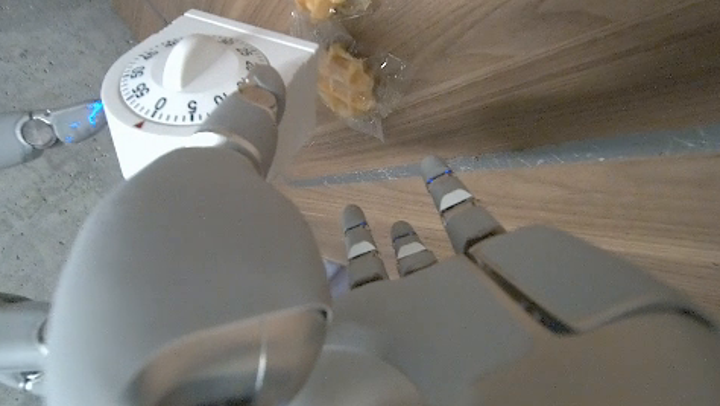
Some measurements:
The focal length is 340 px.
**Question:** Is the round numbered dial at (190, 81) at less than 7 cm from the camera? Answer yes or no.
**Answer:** no

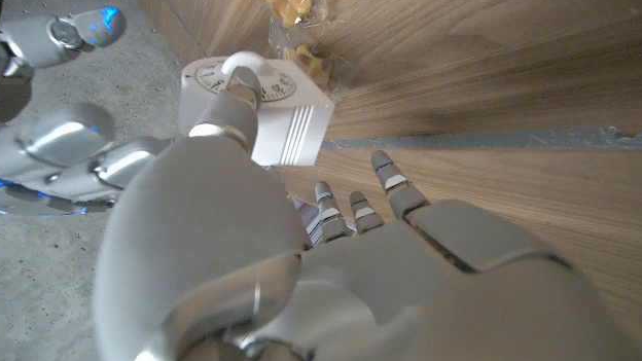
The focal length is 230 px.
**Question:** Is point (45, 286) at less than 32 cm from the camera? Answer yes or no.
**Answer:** no

